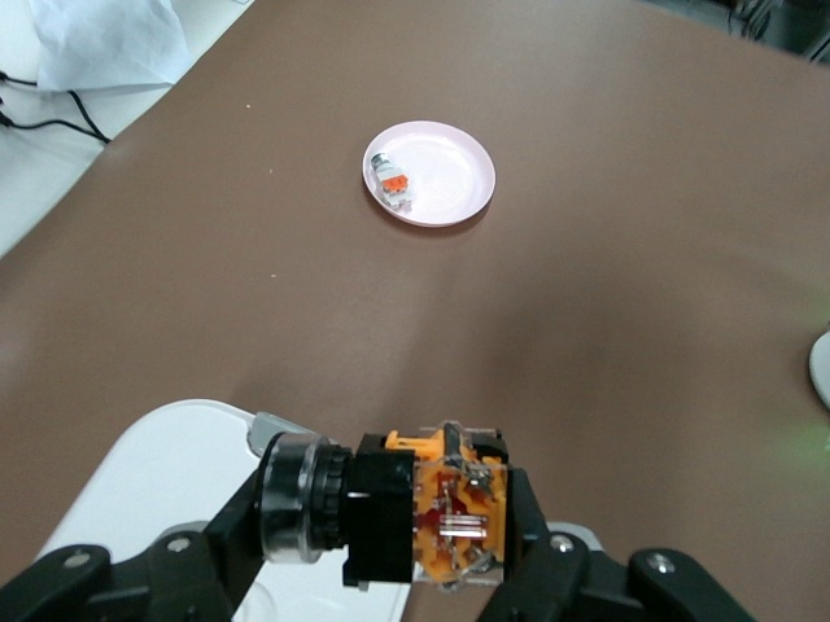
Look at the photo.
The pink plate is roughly 7.3 inches across.
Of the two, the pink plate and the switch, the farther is the pink plate.
